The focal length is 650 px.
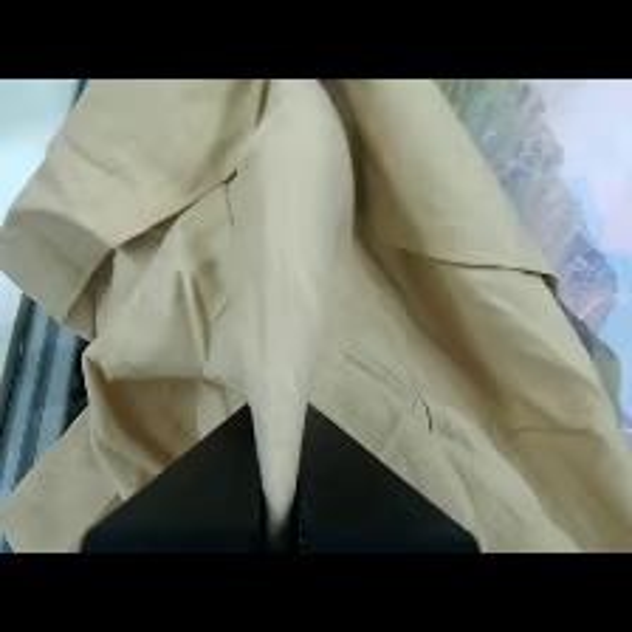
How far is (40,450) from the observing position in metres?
0.40

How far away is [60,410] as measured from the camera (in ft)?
1.37

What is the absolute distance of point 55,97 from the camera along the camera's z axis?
2.068 feet

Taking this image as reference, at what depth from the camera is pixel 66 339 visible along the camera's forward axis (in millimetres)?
449

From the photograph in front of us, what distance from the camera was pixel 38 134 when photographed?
59.3 cm

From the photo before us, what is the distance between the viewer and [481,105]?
0.68 meters

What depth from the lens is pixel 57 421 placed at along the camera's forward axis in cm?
41.1

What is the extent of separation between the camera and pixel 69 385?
0.43 m

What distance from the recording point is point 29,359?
43.8 centimetres
